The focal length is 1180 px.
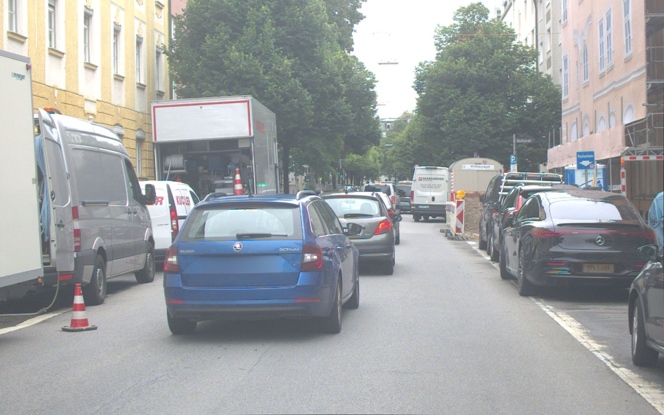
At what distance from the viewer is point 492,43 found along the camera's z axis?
62.7m

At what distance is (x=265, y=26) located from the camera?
4645 centimetres

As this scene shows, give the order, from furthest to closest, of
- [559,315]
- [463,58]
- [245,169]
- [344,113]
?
[463,58] → [344,113] → [245,169] → [559,315]

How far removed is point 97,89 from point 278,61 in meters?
8.70

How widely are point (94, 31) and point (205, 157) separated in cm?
989

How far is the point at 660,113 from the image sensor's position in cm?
3581

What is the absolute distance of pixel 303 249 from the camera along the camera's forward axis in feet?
36.2

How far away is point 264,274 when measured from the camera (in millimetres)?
11096

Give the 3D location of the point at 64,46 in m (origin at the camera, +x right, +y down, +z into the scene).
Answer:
(-8.26, -4.86, 36.94)

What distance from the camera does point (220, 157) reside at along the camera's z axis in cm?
3161

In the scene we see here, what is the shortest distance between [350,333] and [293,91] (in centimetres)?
3479

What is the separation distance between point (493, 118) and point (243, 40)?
1785 cm

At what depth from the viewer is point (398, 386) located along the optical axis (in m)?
9.11

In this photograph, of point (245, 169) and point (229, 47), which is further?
point (229, 47)

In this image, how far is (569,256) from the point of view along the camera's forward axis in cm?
1581

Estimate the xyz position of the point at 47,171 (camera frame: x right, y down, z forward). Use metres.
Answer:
(-2.99, -0.34, 12.55)

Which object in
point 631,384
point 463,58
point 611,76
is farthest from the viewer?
point 463,58

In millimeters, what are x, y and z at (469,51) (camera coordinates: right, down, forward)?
(7501, -8108, 63566)

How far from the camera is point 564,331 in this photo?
41.5 ft

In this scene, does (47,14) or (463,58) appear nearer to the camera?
(47,14)

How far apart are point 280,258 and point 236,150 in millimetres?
20610

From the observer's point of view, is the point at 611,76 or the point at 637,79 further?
the point at 611,76

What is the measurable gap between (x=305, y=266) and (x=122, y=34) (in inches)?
1322
